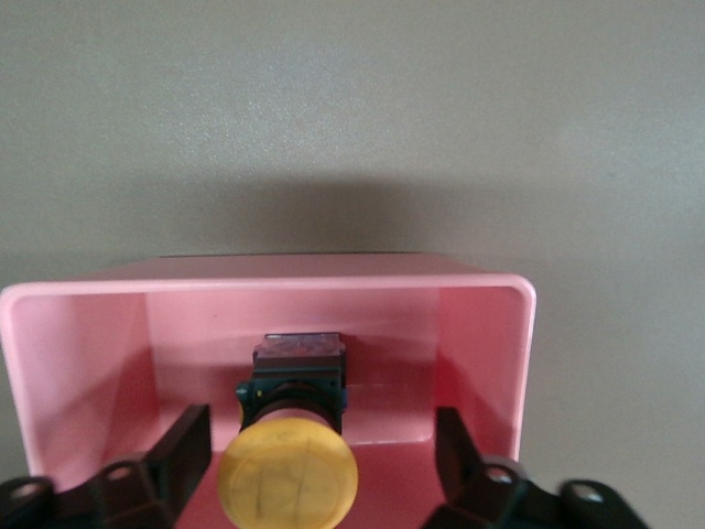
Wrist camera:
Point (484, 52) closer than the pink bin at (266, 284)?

No.

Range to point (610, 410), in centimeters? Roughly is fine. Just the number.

21

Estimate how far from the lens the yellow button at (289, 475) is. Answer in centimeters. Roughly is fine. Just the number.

11

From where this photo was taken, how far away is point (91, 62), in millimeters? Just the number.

161

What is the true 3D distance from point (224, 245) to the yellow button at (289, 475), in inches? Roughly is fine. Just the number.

4

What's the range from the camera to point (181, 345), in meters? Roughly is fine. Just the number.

0.19

